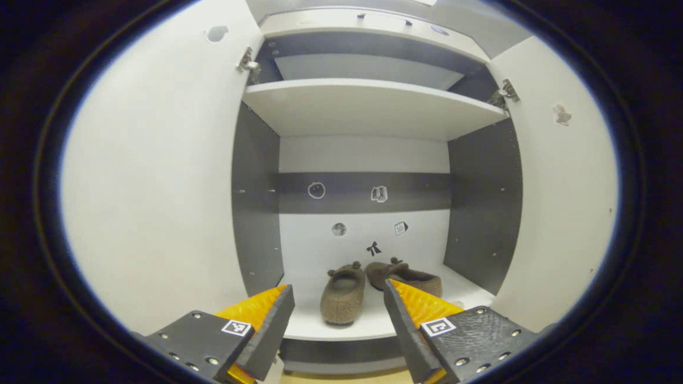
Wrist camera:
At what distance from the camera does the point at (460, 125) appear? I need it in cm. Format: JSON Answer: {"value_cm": 36.1}
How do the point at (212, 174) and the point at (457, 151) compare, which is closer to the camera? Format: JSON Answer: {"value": "point at (212, 174)"}
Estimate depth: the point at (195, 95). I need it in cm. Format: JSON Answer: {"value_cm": 11.7}
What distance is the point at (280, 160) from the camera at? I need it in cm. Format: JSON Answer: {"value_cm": 47.3}
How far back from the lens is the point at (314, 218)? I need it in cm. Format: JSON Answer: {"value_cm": 48.0}
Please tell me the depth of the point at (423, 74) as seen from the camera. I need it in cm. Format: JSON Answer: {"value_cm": 35.5}
